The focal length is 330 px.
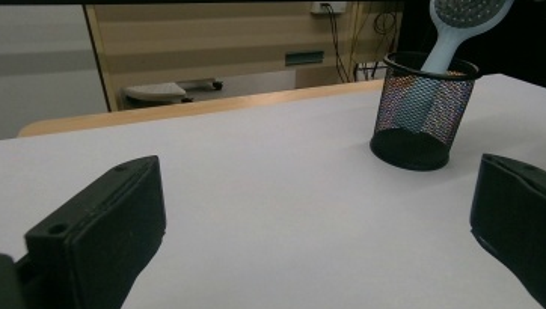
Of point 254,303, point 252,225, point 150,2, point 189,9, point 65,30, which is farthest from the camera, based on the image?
point 189,9

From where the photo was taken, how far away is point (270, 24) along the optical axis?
146.5 centimetres

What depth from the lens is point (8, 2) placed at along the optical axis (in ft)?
2.753

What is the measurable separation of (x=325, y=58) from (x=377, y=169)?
4.646 feet

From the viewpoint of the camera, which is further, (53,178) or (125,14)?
(125,14)

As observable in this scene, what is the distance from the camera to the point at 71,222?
62mm

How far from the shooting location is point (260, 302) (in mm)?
195

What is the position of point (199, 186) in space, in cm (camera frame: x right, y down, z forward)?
(-6.5, 2.8, 29.4)

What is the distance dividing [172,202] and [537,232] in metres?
0.249

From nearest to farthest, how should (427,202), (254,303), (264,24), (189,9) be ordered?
1. (254,303)
2. (427,202)
3. (189,9)
4. (264,24)

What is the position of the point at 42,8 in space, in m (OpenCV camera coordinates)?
(-0.767, -0.489, 1.098)

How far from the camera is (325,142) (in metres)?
0.368

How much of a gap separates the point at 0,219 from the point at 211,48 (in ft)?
4.190

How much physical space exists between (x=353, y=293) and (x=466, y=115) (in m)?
0.358

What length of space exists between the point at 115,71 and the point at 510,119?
4.381ft

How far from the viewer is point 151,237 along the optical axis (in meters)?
0.087

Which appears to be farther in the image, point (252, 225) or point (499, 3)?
point (499, 3)

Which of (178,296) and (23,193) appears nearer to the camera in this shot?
(178,296)

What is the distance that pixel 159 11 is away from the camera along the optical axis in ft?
4.139

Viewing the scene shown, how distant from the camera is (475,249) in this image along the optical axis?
232mm

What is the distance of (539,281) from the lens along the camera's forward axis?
0.070 m

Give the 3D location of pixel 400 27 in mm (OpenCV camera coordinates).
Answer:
(666, -662, 1672)
